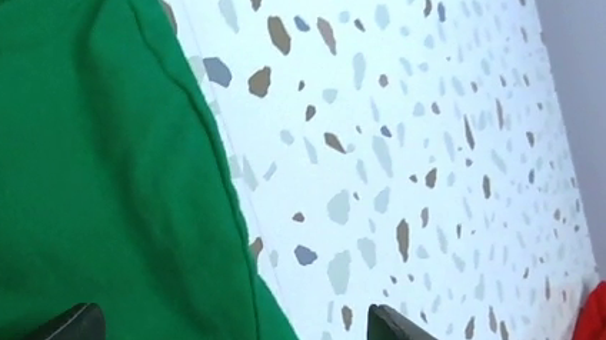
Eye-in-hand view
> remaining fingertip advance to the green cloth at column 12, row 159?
3.2 cm
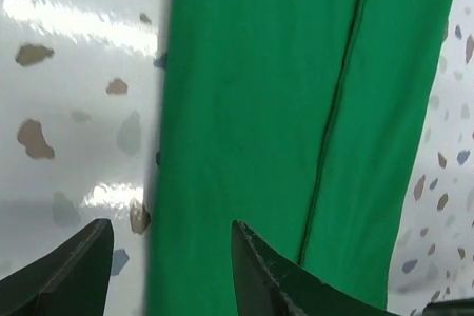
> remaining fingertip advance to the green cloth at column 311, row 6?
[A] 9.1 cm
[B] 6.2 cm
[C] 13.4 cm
[C]
